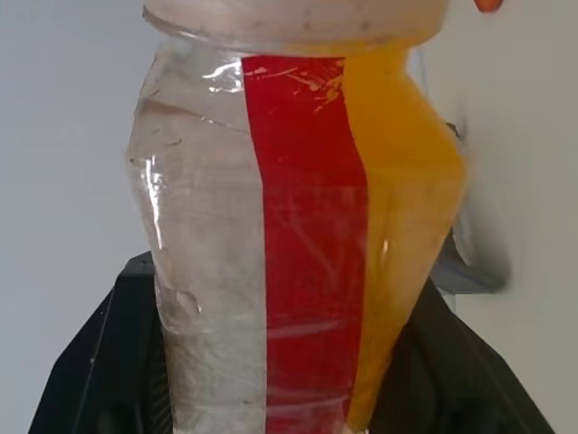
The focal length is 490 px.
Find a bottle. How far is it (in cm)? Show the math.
Position in the image: (280, 224)
Edges: (142, 215), (453, 215)
Size in the image = 453 - 142 = 311 px
True size ≈ 3.9 cm
Distance = focal length × true size / size in the image = 490 × 3.9 / 311 = 6.1 cm
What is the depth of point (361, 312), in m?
0.06
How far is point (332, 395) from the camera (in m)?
0.07
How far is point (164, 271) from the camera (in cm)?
6.5
